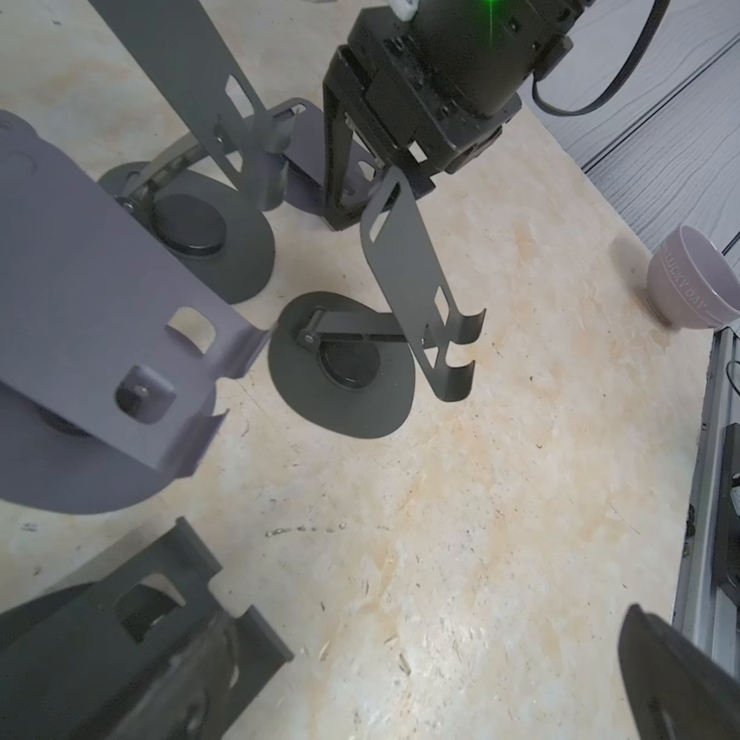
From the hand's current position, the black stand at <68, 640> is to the left.
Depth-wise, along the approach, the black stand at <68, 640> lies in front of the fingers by 0.011 m.
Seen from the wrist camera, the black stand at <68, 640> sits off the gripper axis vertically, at 0.021 m down.
